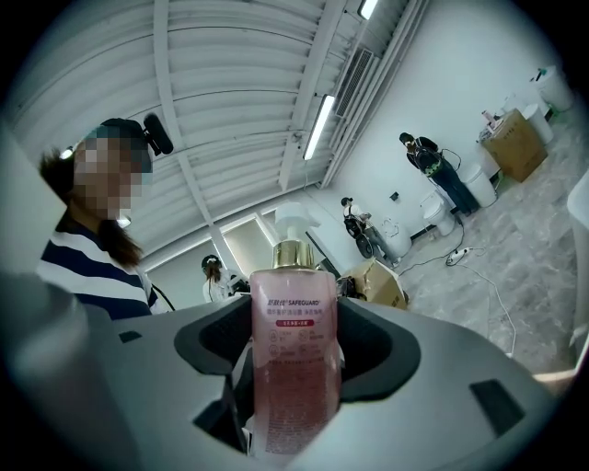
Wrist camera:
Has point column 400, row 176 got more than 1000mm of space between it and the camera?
yes
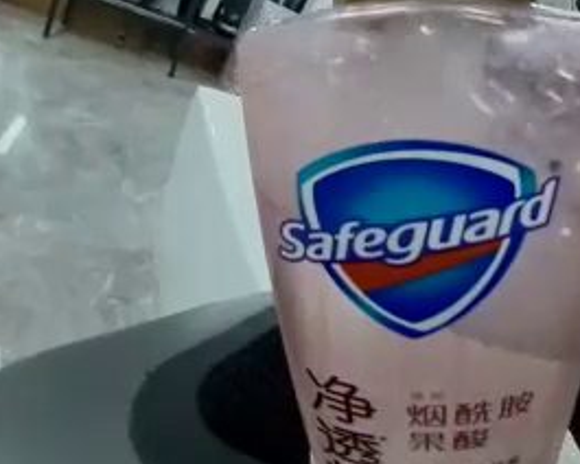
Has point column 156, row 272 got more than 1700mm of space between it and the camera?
no
